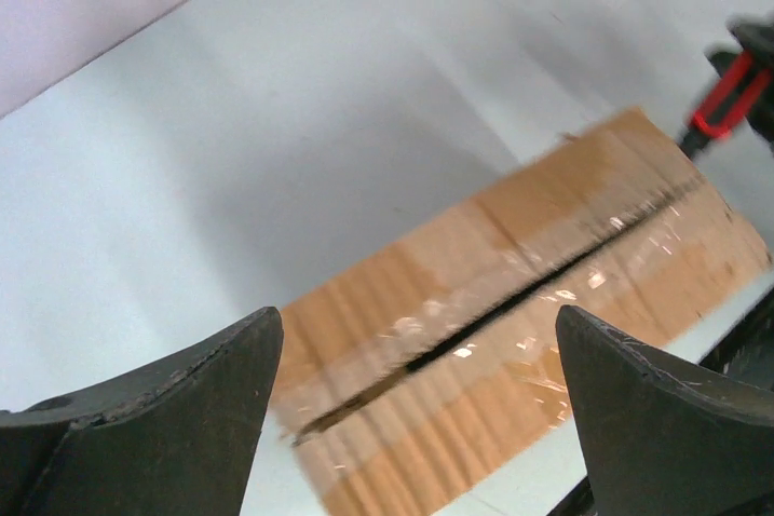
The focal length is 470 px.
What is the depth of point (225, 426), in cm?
10.6
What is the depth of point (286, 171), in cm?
51.3
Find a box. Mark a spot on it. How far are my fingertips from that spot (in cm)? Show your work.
Where the fingertips would meet: at (418, 315), depth ≈ 14.9 cm
Box: at (421, 388), depth ≈ 24.6 cm
Ahead = object depth − fingertip depth = 24.6 − 14.9 = 9.7 cm
Right of the fingertips ≈ 0.0 cm
Down from the fingertips ≈ 5.0 cm
Straight-line distance = √(ahead² + right² + down²) = √(9.7² + 0.0² + 5.0²) = 10.9 cm
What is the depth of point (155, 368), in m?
0.09
